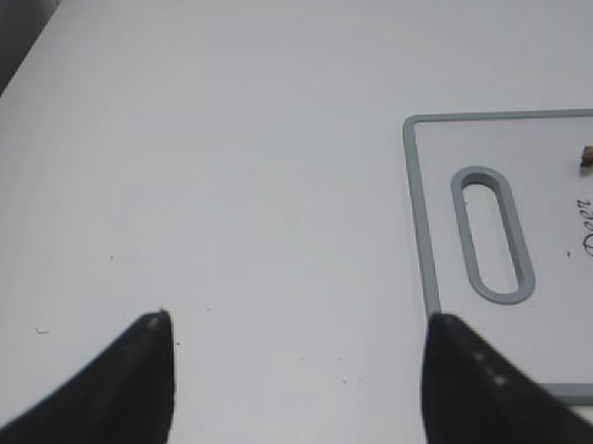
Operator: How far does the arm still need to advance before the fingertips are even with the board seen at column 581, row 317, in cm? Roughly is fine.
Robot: 21 cm in the pointing direction.
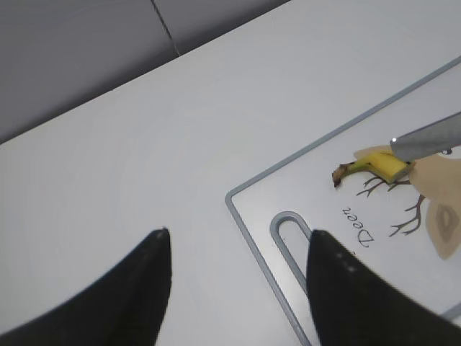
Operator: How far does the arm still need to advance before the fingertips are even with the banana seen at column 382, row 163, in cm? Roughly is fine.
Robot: 25 cm in the pointing direction.
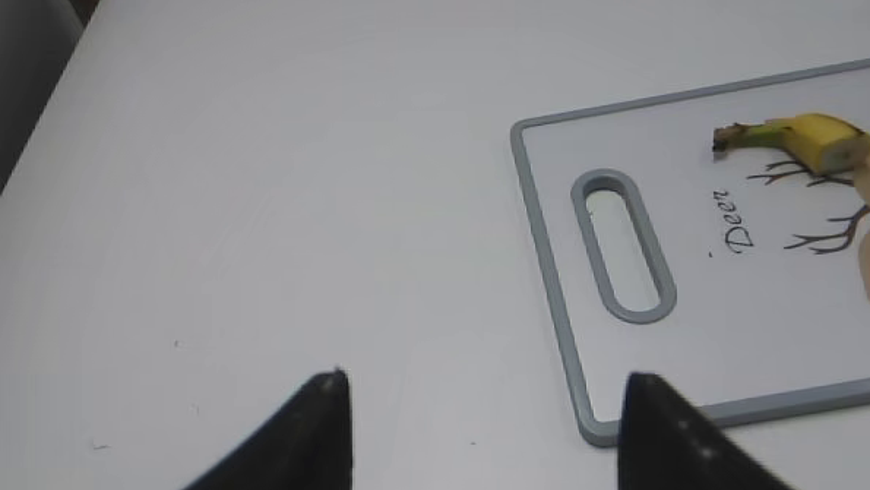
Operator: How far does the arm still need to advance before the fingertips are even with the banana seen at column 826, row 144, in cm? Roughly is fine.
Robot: 30 cm in the pointing direction.
